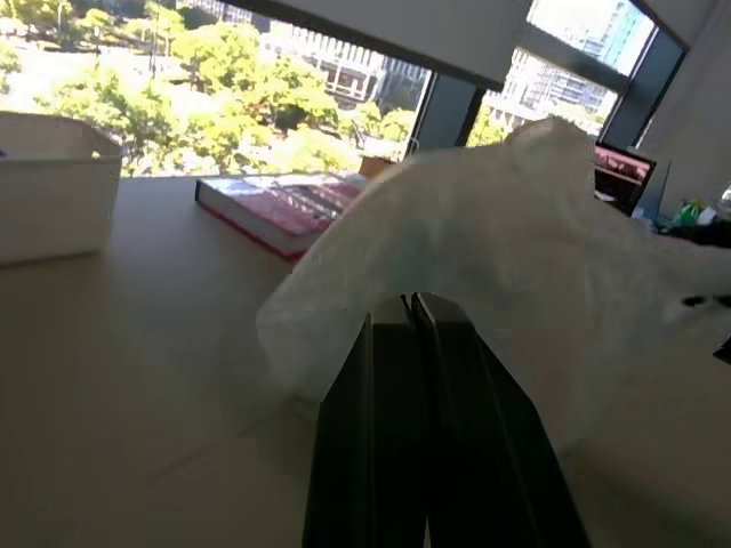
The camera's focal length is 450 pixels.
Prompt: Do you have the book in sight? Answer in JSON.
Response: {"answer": true}

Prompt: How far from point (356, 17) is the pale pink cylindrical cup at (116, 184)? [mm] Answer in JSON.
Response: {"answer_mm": null}

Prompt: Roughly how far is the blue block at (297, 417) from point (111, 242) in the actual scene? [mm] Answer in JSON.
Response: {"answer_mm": null}

